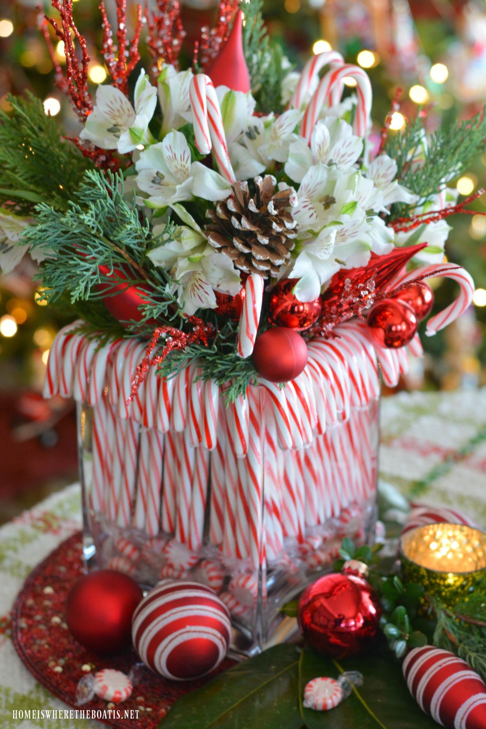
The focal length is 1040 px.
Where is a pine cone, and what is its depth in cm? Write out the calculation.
Location: (255, 226)
Endpoints: (250, 273), (260, 177)
Apparent size = sqrt((260 - 250)**2 + (273 - 177)**2) = 97 px
True size ~ 6.3 cm
Distance from the camera = focal length * true size / apparent size = 1040 * 6.3 / 97 = 67.5 cm
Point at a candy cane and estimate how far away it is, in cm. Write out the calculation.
Location: (255, 477)
Endpoints: (254, 387), (256, 566)
Apparent size = sqrt((256 - 254)**2 + (566 - 387)**2) = 179 px
True size ~ 12.4 cm
Distance from the camera = focal length * true size / apparent size = 1040 * 12.4 / 179 = 72.0 cm
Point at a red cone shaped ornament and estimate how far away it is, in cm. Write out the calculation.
Location: (360, 279)
Endpoints: (319, 318), (425, 243)
Apparent size = sqrt((425 - 319)**2 + (318 - 243)**2) = 130 px
True size ~ 9.2 cm
Distance from the camera = focal length * true size / apparent size = 1040 * 9.2 / 130 = 73.6 cm
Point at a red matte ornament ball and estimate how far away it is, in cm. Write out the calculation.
Location: (102, 610)
Endpoints: (93, 652), (111, 569)
Apparent size = sqrt((111 - 93)**2 + (652 - 569)**2) = 85 px
True size ~ 6.1 cm
Distance from the camera = focal length * true size / apparent size = 1040 * 6.1 / 85 = 74.6 cm
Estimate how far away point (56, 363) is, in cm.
78.1
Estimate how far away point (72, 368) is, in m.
0.771
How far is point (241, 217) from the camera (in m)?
0.681
